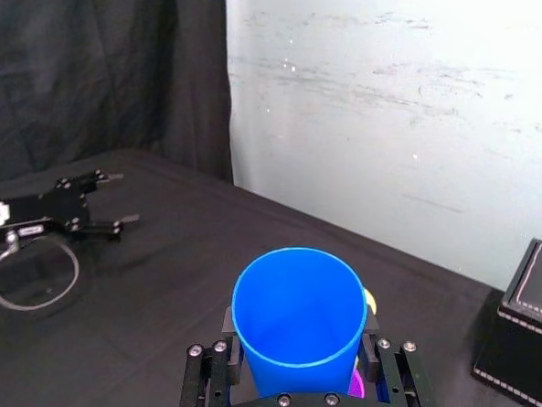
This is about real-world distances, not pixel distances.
As the crow flies, point 331,27 to point 500,384 is 26.6 inches.
Point 1,319 has a depth from the camera of 16.1 inches.
Between point 1,319 and point 55,173, the distance is 17.4 inches.
Of point 300,244 and point 55,173, the one with the larger depth is point 55,173.
The distance between the lens and point 331,27 is 28.9 inches.
Of point 155,214 and point 500,384, the one nearer the lens is point 500,384.
